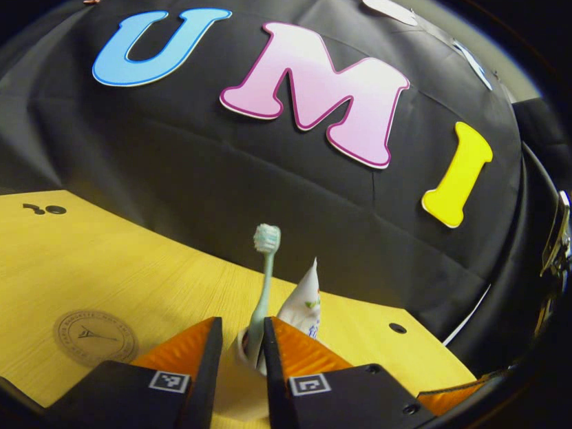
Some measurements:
Estimate the distance from the camera to the pale green toothbrush seen at (x=261, y=309).
(A) 14 centimeters (B) 24 centimeters

A

How far is the pale green toothbrush seen at (x=261, y=309) away from the round brown coaster seen at (x=96, y=337)?
(A) 18 centimeters (B) 35 centimeters (C) 10 centimeters (D) 66 centimeters

A

Let me know the depth of the round brown coaster seen at (x=96, y=337).
(A) 12 centimeters (B) 60 centimeters (C) 27 centimeters

A

i need the depth for the spot at (x=292, y=361)
(A) 13 centimeters (B) 8 centimeters

B

How far into the scene is the spot at (x=136, y=158), counting from the camera?
(A) 18 centimeters (B) 4 centimeters (C) 39 centimeters (D) 9 centimeters

C

